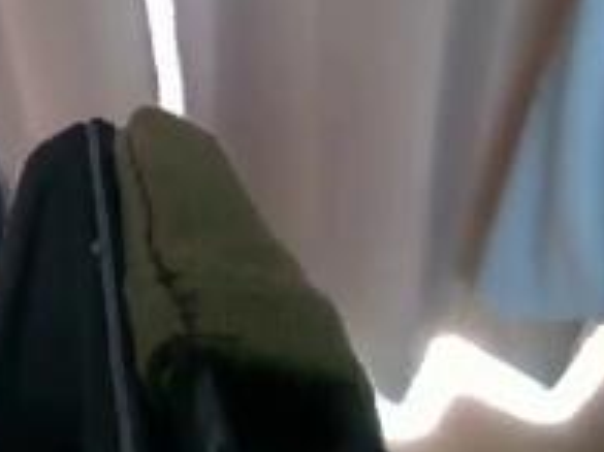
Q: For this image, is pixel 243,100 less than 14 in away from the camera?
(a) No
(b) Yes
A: (a)
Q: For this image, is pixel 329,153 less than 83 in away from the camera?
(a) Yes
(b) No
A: (a)
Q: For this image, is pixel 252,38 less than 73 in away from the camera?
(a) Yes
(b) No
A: (a)
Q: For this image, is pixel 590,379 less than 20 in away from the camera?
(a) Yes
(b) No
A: (b)
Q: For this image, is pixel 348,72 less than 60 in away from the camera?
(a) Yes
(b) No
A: (a)
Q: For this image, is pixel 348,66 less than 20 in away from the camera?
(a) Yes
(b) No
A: (b)
